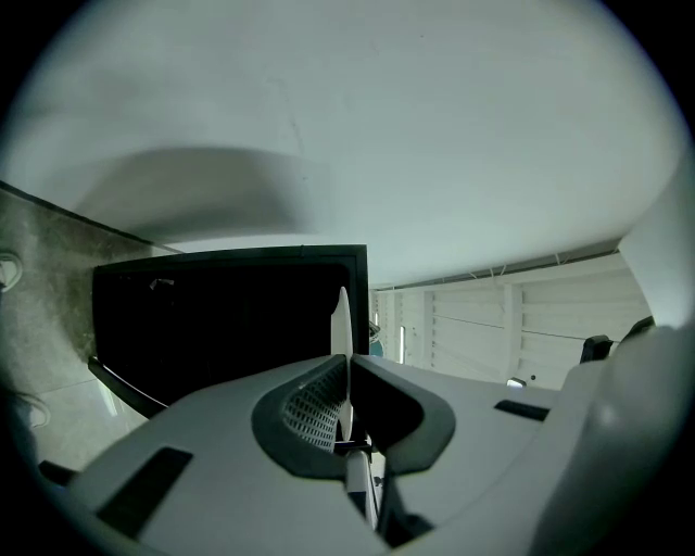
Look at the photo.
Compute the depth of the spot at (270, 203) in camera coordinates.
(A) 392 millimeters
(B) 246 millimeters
A
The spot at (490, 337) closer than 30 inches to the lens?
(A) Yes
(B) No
B
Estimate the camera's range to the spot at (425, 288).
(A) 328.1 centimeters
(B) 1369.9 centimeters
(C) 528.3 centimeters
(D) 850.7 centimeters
A
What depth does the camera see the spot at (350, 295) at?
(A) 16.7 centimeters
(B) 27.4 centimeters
B
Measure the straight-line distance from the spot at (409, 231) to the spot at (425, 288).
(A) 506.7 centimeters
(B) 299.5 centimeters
B
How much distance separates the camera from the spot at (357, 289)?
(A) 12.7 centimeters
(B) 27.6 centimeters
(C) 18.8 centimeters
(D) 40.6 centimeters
B
